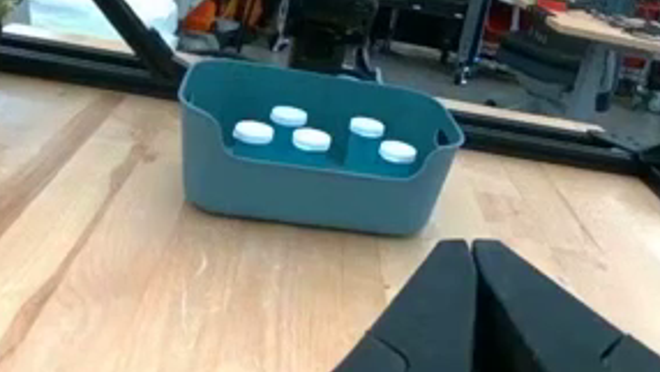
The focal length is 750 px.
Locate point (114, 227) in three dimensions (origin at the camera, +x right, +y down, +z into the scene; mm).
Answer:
(-138, 26, 497)

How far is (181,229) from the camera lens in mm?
508

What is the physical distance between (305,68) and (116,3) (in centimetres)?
18.7

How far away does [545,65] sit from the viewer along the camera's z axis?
11.355 ft

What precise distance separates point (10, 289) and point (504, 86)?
13.948 ft

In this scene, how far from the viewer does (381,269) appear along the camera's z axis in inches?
19.76

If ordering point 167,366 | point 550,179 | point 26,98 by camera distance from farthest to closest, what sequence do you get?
point 550,179
point 26,98
point 167,366

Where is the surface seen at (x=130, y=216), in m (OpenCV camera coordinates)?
(-0.132, 0.019, 0.513)

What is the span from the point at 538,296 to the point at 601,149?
2.487 feet

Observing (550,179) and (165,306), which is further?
(550,179)

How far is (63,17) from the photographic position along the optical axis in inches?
32.90

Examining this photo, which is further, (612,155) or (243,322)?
(612,155)

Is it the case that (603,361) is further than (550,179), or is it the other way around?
(550,179)

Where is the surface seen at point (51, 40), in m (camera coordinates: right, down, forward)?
(-0.285, -0.151, 0.788)

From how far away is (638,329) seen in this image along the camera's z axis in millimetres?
481

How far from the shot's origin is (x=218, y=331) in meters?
0.411

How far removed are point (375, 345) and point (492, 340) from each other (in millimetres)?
19

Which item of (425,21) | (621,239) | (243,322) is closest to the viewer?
(243,322)

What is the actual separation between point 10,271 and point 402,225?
253 mm

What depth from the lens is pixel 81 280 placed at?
43.5 centimetres

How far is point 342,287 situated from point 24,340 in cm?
18.2

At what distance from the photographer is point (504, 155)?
772 mm

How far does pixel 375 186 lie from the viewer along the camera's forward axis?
51.9cm
